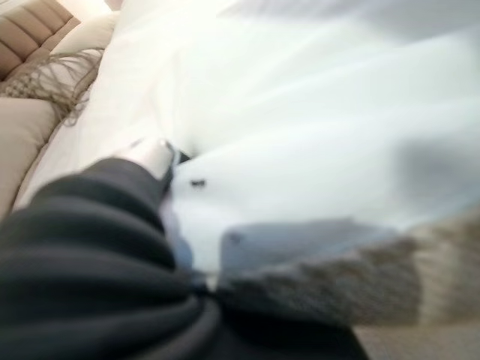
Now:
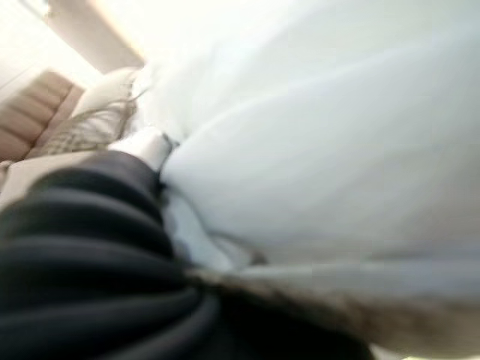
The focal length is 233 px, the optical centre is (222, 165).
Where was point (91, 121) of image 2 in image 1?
[53, 66]
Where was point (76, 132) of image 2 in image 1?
[34, 76]
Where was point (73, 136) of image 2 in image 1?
[31, 80]
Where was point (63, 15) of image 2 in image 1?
out of view
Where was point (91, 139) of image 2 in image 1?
[47, 88]
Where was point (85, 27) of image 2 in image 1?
out of view
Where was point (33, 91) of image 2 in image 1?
[21, 16]
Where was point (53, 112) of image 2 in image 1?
[39, 44]
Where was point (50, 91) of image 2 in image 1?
[42, 19]
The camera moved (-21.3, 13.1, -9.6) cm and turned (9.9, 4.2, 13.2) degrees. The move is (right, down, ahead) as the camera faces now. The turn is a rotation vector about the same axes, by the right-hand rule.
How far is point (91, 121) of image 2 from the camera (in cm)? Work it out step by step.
Same point in image 1: (53, 66)
Lens distortion: too large to triangulate
Estimated depth ~ 101.7 cm
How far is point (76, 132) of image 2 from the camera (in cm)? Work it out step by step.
Same point in image 1: (34, 76)
Lens distortion: too large to triangulate
Estimated depth ~ 97.9 cm
